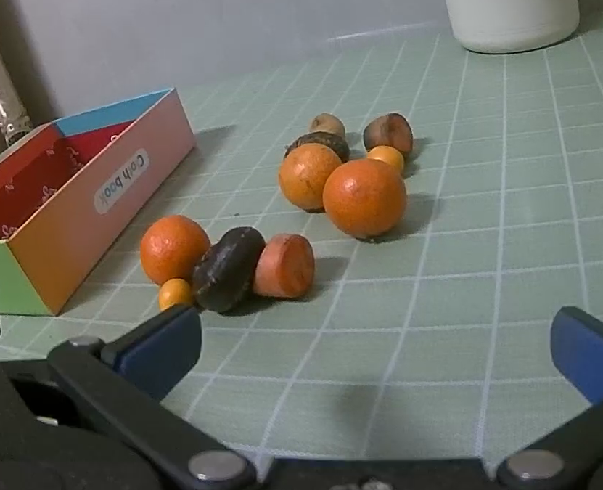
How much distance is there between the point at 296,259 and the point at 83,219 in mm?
177

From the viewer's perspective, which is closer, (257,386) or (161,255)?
(257,386)

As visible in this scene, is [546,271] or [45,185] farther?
[45,185]

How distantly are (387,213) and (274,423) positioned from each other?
0.118 metres

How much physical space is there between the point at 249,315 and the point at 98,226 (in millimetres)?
162

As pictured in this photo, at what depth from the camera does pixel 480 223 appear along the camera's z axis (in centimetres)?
26.1

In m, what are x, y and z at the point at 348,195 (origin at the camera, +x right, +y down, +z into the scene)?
(0.023, -0.024, 0.261)

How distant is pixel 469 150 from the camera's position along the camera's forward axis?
0.325 m

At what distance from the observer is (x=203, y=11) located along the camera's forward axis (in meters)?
0.680

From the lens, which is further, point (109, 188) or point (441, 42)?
point (441, 42)

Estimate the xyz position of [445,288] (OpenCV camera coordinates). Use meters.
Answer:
(0.062, 0.020, 0.231)

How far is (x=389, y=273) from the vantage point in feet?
0.835

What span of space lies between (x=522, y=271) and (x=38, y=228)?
274mm

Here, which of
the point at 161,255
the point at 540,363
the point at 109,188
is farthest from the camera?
the point at 109,188

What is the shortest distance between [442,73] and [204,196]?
23.5 cm

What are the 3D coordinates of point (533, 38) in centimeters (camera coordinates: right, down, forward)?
(20.5, -18.2, 42.5)

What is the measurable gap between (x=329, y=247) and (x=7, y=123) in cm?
81.1

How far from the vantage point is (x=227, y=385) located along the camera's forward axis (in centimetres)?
22.1

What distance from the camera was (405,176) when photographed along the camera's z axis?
1.067ft

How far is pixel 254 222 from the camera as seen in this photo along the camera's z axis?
1.115 feet

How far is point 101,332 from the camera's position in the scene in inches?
11.37

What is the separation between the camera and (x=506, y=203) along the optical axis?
10.50 inches

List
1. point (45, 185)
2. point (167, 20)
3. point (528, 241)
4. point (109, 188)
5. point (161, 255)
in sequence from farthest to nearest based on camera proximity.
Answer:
point (167, 20), point (45, 185), point (109, 188), point (161, 255), point (528, 241)
